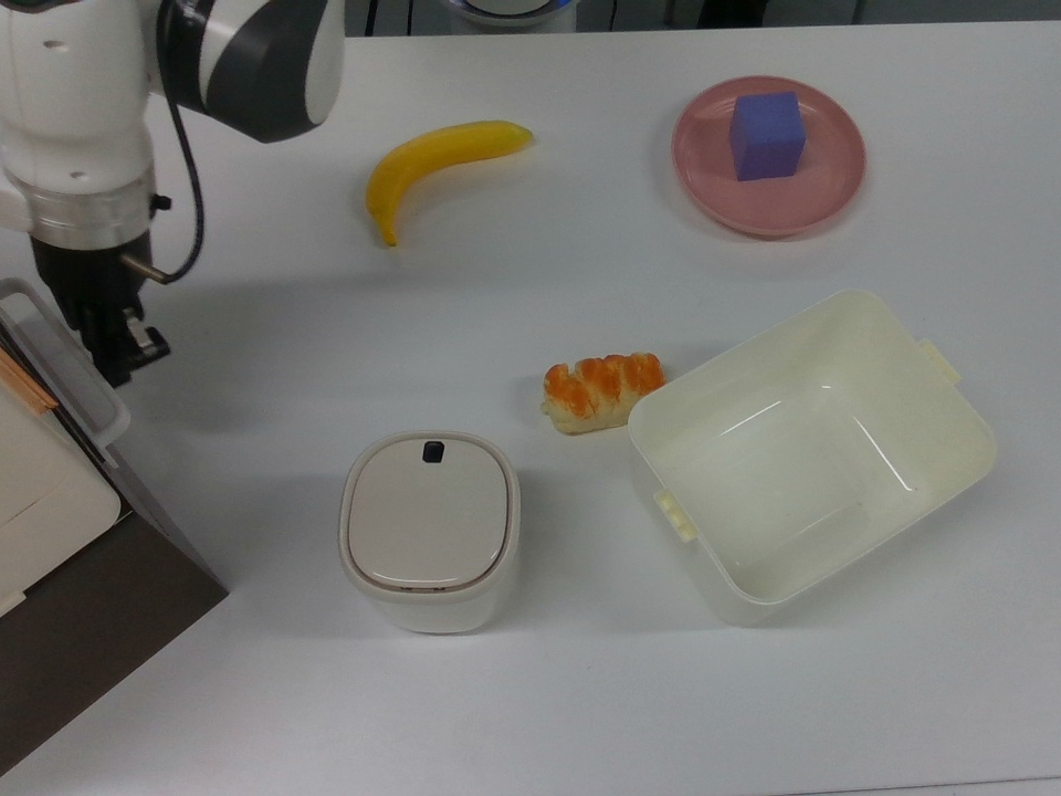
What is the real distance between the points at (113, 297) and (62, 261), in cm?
4.3
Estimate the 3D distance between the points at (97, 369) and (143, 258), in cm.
14.9
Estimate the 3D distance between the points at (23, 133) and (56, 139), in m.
0.02
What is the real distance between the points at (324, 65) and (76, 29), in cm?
14.3
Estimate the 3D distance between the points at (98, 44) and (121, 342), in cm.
28.5
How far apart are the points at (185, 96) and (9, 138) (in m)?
0.10
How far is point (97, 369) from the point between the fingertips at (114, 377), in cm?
1.8
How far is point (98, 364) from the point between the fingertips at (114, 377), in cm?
2.4
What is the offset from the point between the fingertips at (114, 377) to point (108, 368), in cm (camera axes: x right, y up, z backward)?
0.7, 0.6, 2.5
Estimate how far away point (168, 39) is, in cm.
58.7
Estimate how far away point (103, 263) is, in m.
0.64
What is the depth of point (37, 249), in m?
0.64
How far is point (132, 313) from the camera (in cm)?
69.3
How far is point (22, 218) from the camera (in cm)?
59.9
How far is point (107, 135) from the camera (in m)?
0.56
